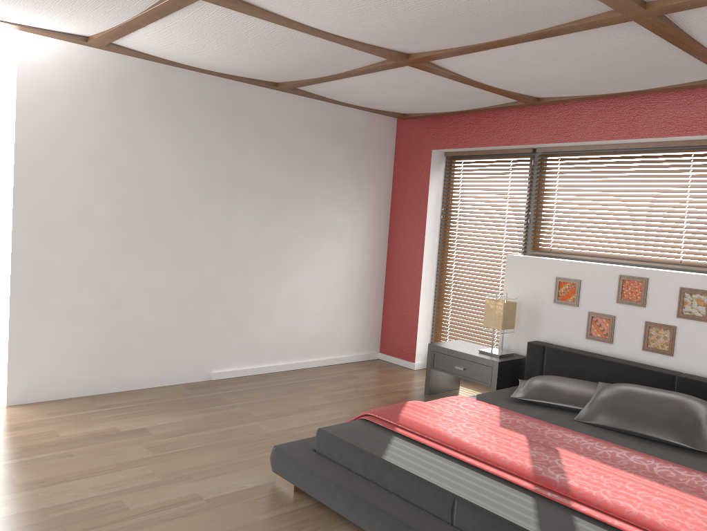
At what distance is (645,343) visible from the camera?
4.16 metres

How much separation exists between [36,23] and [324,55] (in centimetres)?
162

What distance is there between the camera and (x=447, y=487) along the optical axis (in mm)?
2542

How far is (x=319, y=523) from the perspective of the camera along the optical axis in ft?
9.18

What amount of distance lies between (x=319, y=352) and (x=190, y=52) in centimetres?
301

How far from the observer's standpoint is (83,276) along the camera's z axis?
4.29 meters

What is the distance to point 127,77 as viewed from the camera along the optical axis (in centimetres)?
435

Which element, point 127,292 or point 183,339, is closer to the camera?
point 127,292

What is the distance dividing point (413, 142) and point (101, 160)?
9.53ft

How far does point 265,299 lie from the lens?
5305mm

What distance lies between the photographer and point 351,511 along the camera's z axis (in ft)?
8.91

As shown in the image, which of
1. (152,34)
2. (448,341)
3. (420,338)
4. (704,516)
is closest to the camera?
(704,516)

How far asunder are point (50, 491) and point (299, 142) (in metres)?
3.42

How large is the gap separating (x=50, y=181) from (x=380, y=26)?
98.5 inches

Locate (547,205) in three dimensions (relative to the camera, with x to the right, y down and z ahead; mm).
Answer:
(1617, -505, 5114)

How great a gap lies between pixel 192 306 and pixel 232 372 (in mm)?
683

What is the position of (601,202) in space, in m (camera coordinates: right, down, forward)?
(1.90, -0.48, 4.71)

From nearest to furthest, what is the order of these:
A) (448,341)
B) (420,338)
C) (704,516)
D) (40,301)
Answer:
(704,516)
(40,301)
(448,341)
(420,338)

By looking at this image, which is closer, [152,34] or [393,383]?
[152,34]

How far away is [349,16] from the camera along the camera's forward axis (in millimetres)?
2859

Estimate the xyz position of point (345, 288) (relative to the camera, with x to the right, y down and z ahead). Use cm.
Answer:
(-8, 22, 589)

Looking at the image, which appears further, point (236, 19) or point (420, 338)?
point (420, 338)

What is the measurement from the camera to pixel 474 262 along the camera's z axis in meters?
5.60
